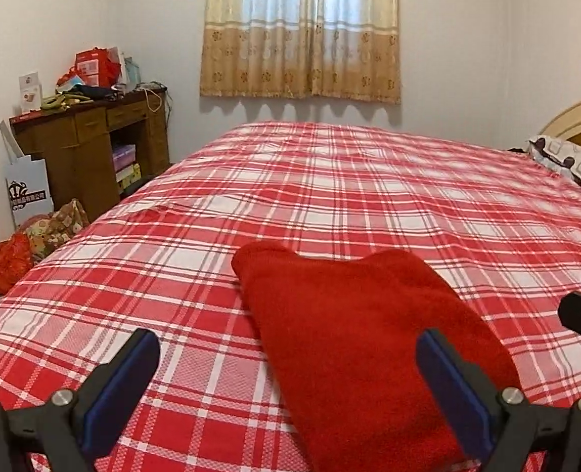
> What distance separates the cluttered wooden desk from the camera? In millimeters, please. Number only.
1259
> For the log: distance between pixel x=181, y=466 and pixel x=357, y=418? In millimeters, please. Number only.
114
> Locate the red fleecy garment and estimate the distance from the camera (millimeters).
x=359, y=352, 209 mm
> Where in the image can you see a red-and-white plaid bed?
x=345, y=200
